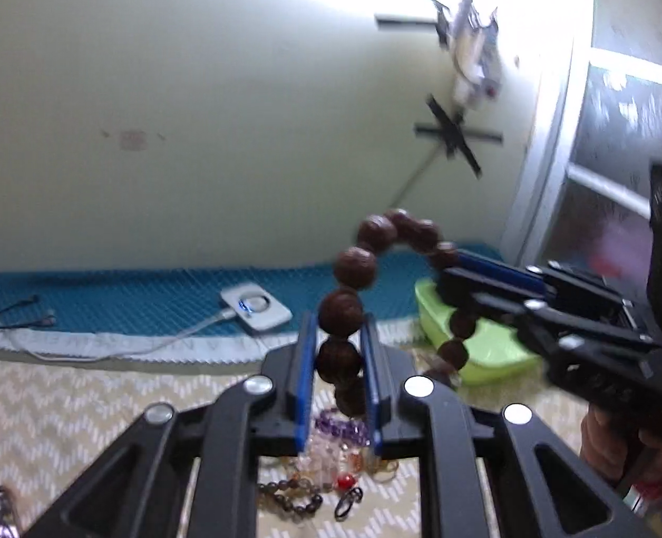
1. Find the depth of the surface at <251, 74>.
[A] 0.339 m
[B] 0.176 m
[A]
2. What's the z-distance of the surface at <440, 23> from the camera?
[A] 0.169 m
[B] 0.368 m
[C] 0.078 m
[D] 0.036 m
[B]
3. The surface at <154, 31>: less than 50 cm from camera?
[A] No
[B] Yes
[B]
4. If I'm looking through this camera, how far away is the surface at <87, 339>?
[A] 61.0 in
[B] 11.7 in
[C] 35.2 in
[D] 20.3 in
[B]
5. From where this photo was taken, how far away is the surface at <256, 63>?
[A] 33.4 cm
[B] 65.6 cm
[A]
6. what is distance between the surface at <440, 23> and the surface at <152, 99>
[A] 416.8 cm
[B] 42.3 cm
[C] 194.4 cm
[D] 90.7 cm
[B]
